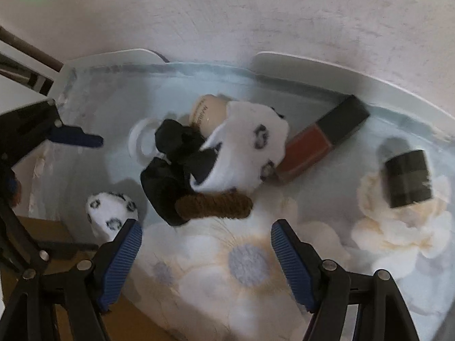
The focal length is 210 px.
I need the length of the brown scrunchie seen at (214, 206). ~4.8 cm
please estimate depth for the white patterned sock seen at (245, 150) ~10.9 cm
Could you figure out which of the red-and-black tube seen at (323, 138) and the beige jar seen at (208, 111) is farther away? The beige jar
